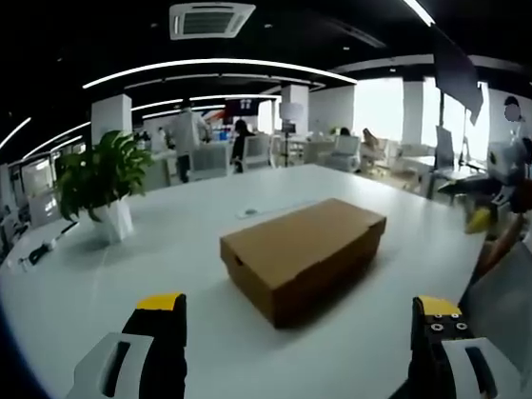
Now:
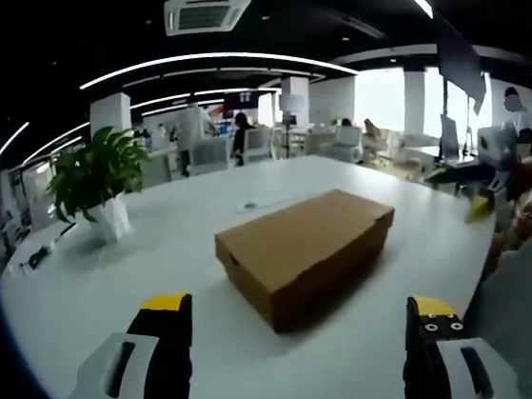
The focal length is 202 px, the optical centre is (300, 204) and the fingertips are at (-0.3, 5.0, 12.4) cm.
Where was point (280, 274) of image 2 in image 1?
[281, 273]
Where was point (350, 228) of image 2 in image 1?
[345, 233]
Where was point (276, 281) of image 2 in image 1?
[277, 279]
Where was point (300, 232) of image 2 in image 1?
[299, 237]
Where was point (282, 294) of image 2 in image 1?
[281, 292]
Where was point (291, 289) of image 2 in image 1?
[290, 288]
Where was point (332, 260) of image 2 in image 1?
[327, 262]
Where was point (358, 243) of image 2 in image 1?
[351, 248]
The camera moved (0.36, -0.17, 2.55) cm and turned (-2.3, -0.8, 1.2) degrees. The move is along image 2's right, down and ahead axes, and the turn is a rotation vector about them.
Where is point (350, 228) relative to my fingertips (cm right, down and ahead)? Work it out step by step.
Same point in image 1: (345, 233)
Lens distortion: small
With the camera's turn undone = (345, 233) rotated by (2.3, 0.8, -1.2) degrees = (348, 224)
Parallax in y = 224 - 228 = -4 px, too small to triangulate
Depth by eye ≈ 31.5 cm
Right of the camera ≈ 8.1 cm
Down from the camera ≈ 3.7 cm
Offset = (right, down, depth) - fingertips = (8.1, 3.7, 31.5) - (-0.3, 5.0, 12.4) = (8.4, -1.3, 19.1) cm
Would the fingertips close on that exact spot? no
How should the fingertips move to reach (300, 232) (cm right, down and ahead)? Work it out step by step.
Same point in image 1: (299, 237)
Lens distortion: small
With the camera's turn undone = (299, 237) rotated by (2.3, 0.8, -1.2) degrees = (302, 229)
Parallax in y = 229 - 232 = -3 px, too small to triangulate
Depth by eye ≈ 30.6 cm
Right of the camera = (x - centre x) * depth / focal length = (300 - 300) * 30.6 / 202 = 0.0 cm
Down from the camera = (y - centre y) * depth / focal length = (232 - 204) * 30.6 / 202 = 4.2 cm
Offset = (right, down, depth) - fingertips = (0.0, 4.2, 30.6) - (-0.3, 5.0, 12.4) = (0.3, -0.8, 18.2) cm
Would the fingertips close on that exact spot? no
